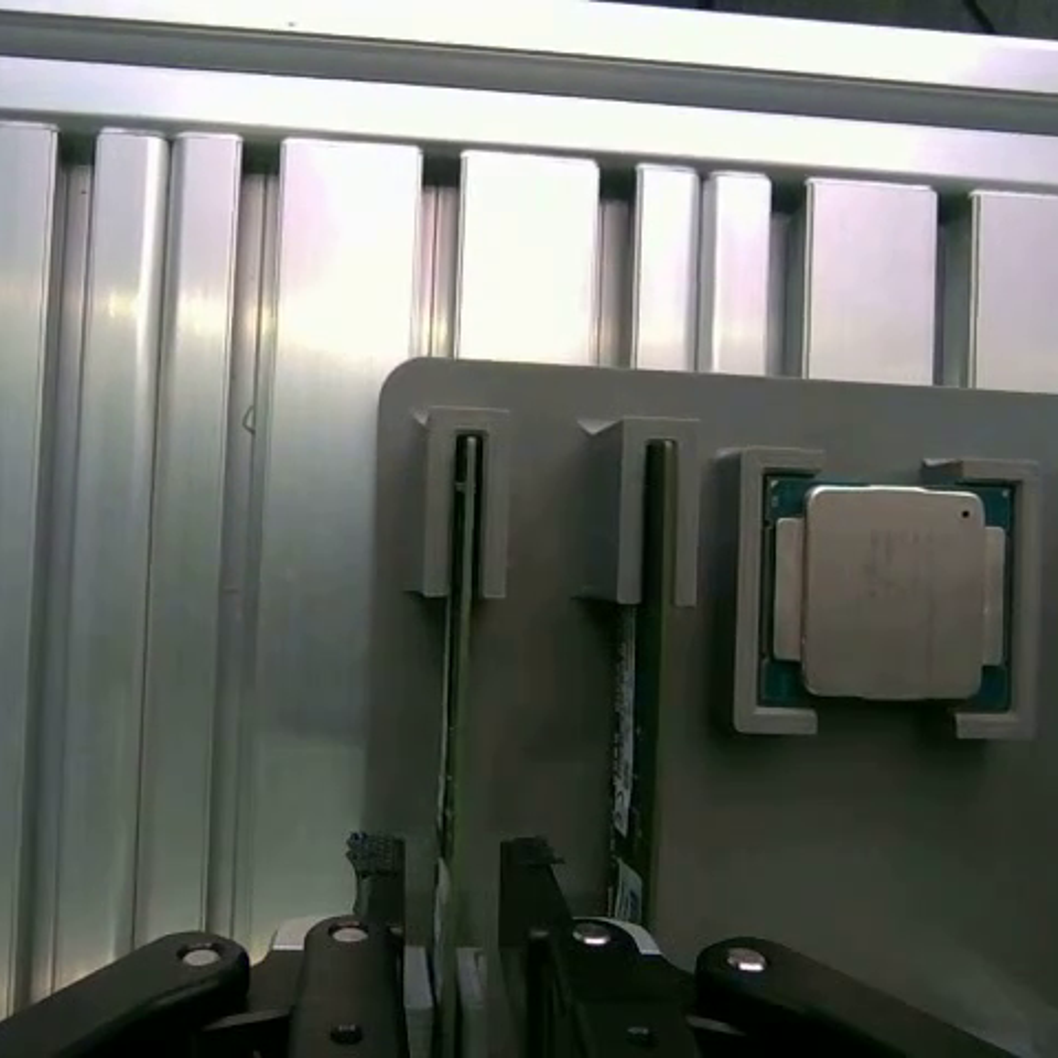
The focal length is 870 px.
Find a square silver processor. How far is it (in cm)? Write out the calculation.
Position in the image: (889, 618)
Endpoints: (776, 592), (992, 592)
Apparent size = 992 - 776 = 216 px
Physical size ≈ 4.6 cm
Depth = focal length · physical size / apparent size = 870 · 4.6 / 216 = 18.5 cm
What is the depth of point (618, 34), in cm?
19.4
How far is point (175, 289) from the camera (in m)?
0.185
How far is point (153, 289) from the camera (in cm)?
18.4
